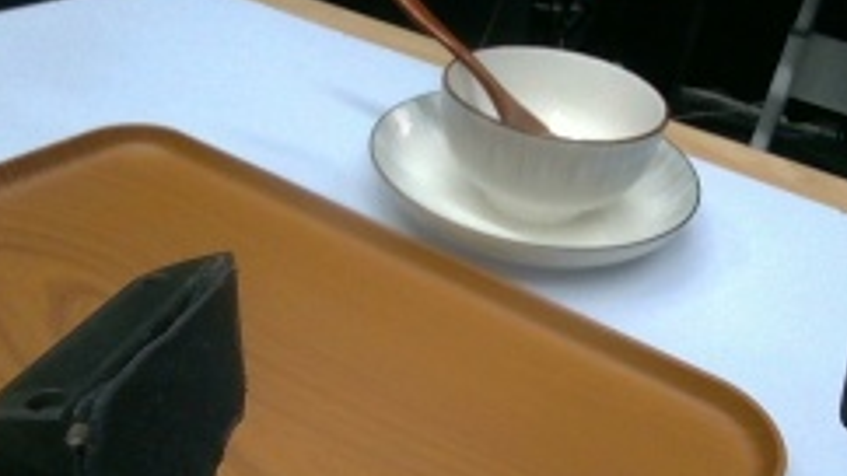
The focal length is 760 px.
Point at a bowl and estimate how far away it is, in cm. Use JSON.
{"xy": [547, 176], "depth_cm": 35.7}
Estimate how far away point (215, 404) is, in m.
0.090
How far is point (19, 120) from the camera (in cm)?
43.8
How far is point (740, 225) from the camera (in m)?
0.440
